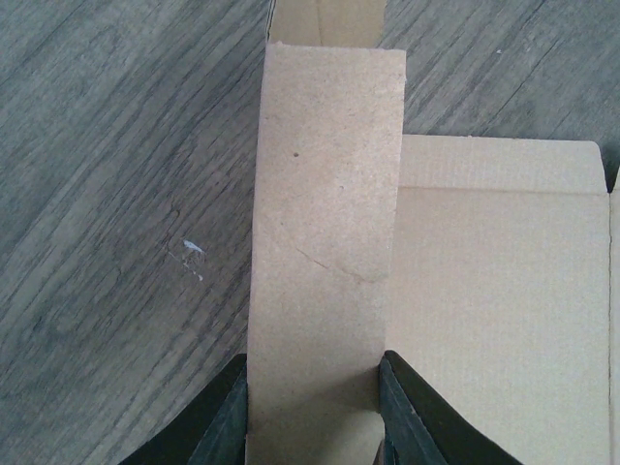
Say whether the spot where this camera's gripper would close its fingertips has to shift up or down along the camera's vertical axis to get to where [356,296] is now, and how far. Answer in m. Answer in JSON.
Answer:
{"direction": "up", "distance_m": 0.022}

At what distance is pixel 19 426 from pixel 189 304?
11.2 centimetres

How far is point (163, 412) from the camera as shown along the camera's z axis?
0.203 m

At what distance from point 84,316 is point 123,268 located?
1.31 inches

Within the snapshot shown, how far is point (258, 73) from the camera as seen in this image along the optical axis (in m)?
0.211

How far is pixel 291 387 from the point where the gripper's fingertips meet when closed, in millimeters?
17

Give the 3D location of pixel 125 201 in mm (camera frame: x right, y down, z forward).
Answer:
(-104, -19, 208)

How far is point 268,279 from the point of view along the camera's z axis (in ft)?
0.257

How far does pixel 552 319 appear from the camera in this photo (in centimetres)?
20.1

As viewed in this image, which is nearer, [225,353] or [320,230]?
[320,230]

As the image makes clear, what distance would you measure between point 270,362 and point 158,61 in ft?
0.651

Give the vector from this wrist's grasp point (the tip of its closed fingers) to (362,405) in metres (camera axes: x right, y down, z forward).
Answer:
(0.010, 0.001, -0.015)

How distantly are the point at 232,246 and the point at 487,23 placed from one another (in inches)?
7.51

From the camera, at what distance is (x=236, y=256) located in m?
0.207

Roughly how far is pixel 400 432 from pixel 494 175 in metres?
0.170

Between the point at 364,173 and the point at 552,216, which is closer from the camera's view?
the point at 364,173

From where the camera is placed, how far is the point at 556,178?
0.667ft

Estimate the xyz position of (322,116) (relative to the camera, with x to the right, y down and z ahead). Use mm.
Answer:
(2, -25, 79)

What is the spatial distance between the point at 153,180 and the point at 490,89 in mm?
195

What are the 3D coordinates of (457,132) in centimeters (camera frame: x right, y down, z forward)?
(8.0, -5.8, 21.0)

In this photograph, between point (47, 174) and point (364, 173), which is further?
point (47, 174)

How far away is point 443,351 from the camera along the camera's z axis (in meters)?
0.203

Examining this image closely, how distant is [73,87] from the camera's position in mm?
211

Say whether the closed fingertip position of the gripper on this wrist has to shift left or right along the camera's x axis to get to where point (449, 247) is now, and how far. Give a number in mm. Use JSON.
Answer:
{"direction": "right", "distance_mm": 72}

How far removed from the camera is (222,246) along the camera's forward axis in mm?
207
